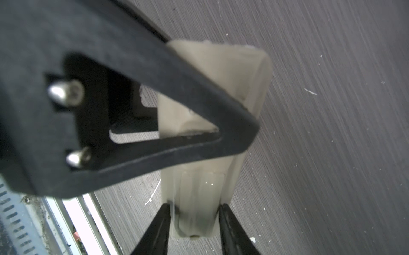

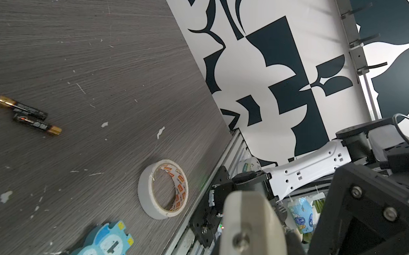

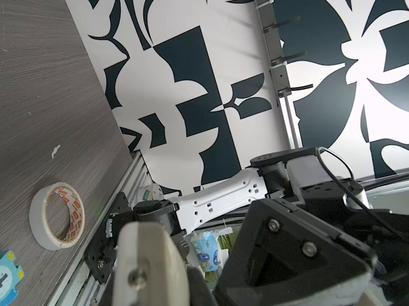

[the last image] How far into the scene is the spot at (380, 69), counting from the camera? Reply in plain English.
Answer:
Relative to the camera, the spot at (380, 69) sits at a depth of 68.6 cm.
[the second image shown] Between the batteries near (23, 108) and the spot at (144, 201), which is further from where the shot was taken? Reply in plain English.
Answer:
In terms of distance to the camera, between the spot at (144, 201) and the batteries near (23, 108) the larger belongs to the spot at (144, 201).
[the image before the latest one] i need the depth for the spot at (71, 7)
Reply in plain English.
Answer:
From the look of it, the spot at (71, 7) is 39.8 cm from the camera.
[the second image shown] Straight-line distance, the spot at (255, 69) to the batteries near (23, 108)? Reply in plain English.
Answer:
The spot at (255, 69) and the batteries near (23, 108) are 55.0 cm apart.
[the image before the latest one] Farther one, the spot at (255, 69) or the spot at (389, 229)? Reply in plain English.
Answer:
Depth comparison of the spot at (255, 69) and the spot at (389, 229): the farther is the spot at (255, 69).
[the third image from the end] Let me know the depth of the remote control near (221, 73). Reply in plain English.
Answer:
The range from the camera to the remote control near (221, 73) is 5.4 cm.
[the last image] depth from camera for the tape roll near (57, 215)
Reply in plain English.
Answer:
Relative to the camera, the tape roll near (57, 215) sits at a depth of 35.5 cm.
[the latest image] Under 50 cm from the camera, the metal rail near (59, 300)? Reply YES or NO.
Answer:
YES
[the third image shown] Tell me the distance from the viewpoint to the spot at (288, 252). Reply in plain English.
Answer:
The spot at (288, 252) sits 15.9 cm from the camera.
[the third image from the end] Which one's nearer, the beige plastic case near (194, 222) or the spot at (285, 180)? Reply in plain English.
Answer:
Between the beige plastic case near (194, 222) and the spot at (285, 180), the one more in the foreground is the beige plastic case near (194, 222).
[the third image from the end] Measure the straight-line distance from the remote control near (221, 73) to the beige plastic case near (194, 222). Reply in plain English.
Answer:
In the real scene, the remote control near (221, 73) and the beige plastic case near (194, 222) are separated by 8.5 cm, point to point.
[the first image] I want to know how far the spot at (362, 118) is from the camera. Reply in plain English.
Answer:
From the lens, the spot at (362, 118) is about 23.4 cm away.
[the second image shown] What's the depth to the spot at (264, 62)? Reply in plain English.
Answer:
The z-distance from the camera to the spot at (264, 62) is 66.4 cm.
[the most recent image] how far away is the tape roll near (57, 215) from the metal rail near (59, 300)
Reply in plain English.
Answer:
In the real scene, the metal rail near (59, 300) and the tape roll near (57, 215) are separated by 11.2 cm, point to point.
